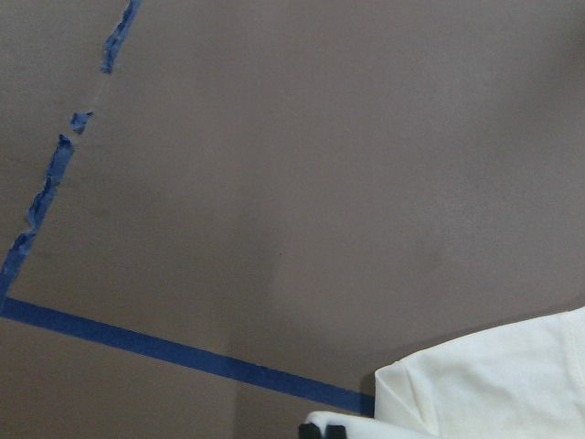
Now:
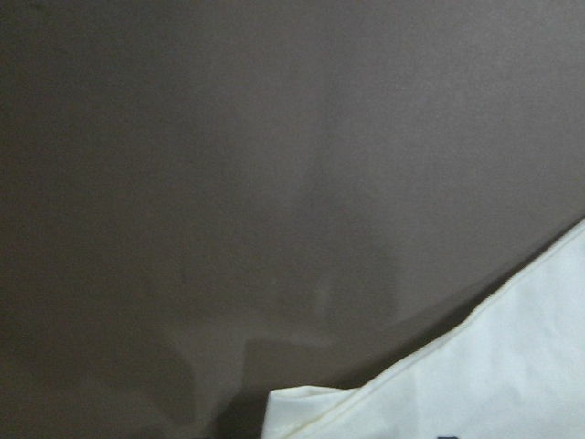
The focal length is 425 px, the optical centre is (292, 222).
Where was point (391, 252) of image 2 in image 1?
out of view
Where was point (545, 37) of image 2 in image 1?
out of view
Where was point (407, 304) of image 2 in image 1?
out of view
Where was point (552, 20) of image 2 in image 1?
out of view
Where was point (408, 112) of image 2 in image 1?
out of view
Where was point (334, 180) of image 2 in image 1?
out of view
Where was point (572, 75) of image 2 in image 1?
out of view
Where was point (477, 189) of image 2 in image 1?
out of view
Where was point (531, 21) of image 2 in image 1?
out of view
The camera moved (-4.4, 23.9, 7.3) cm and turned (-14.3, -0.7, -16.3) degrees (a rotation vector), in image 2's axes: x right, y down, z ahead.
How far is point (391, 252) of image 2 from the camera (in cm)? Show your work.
In image 1: out of view, so can't triangulate
Depth ≈ 18.9 cm
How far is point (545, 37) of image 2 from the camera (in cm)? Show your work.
In image 1: out of view, so can't triangulate
Depth ≈ 19.7 cm
